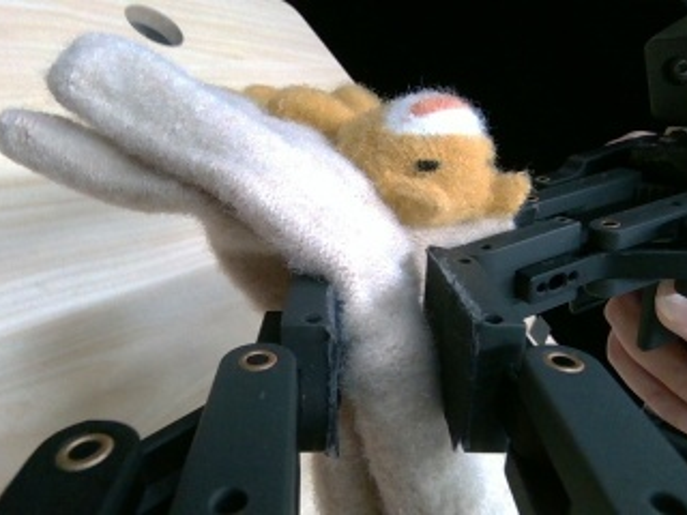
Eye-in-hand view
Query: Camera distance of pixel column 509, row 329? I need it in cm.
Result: 7.1
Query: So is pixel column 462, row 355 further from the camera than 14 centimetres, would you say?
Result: Nope.
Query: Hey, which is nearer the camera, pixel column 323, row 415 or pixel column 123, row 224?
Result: pixel column 323, row 415
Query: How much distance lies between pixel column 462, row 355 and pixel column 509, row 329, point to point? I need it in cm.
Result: 0.9
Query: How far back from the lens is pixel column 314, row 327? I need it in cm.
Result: 7.5
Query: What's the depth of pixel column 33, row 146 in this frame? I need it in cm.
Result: 8.6
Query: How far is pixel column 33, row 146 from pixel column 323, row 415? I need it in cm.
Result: 7.2
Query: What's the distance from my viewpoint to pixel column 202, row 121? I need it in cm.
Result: 8.9
